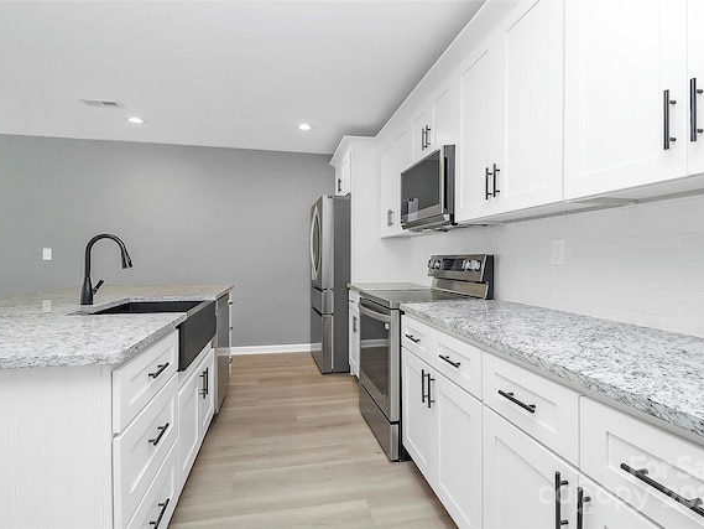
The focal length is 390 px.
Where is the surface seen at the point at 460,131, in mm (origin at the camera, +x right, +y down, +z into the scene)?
(570, -691, 2043)

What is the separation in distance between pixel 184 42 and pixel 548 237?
2.26 meters

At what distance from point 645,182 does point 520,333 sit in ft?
1.79

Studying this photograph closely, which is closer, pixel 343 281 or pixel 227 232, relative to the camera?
pixel 343 281

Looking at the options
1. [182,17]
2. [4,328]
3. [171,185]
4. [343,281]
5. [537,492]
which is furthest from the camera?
[171,185]

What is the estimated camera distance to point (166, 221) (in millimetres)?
4422

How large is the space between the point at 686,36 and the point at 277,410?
9.39 ft

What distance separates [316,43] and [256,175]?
2.44 m

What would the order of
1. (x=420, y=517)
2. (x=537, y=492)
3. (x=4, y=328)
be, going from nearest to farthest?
(x=537, y=492) → (x=4, y=328) → (x=420, y=517)

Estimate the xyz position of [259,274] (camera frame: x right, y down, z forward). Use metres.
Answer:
(-1.07, 0.11, 4.58)

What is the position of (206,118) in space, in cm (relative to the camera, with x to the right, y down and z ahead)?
(-130, -130, 354)

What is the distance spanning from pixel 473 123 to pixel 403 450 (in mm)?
1732

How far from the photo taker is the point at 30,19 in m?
2.12

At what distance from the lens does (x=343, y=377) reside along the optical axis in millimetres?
3665

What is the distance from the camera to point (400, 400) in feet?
6.86

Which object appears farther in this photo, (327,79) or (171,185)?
(171,185)

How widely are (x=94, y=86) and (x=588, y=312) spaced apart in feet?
11.3

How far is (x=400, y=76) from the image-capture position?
269 cm

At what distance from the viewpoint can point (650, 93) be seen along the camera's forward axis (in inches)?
39.4

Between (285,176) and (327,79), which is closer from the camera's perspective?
(327,79)

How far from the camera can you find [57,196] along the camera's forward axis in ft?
14.0

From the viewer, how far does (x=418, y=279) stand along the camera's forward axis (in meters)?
3.46

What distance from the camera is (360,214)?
3.68m
